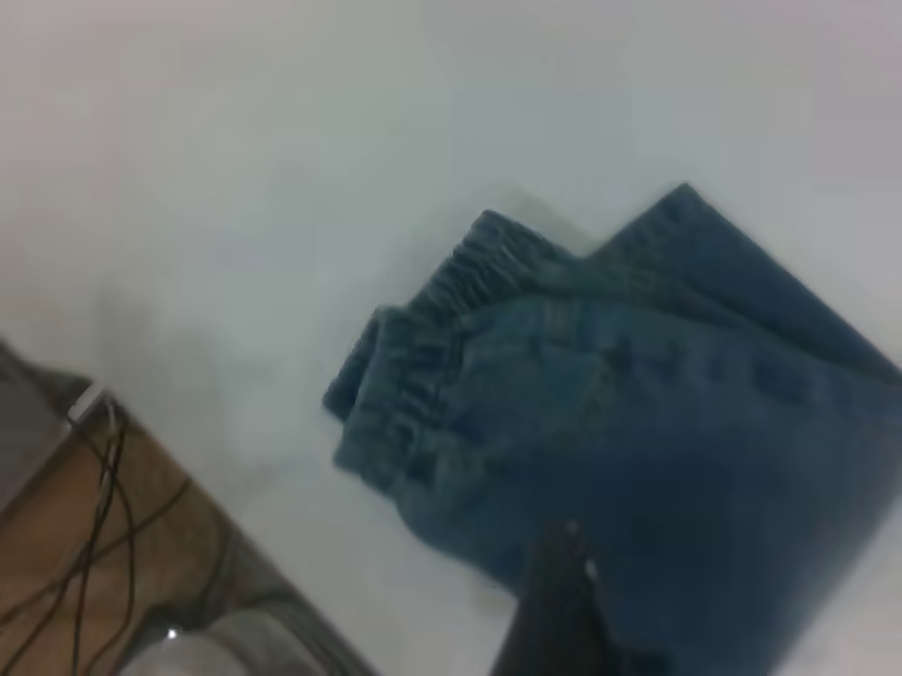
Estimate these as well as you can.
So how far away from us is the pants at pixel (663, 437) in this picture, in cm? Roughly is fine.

around 46 centimeters

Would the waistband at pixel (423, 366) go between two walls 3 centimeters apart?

nope

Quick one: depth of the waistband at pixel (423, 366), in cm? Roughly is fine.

around 49 centimeters

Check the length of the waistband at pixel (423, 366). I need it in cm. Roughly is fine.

around 10 centimeters

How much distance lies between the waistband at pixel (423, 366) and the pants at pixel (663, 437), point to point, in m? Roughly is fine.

around 0.14 meters

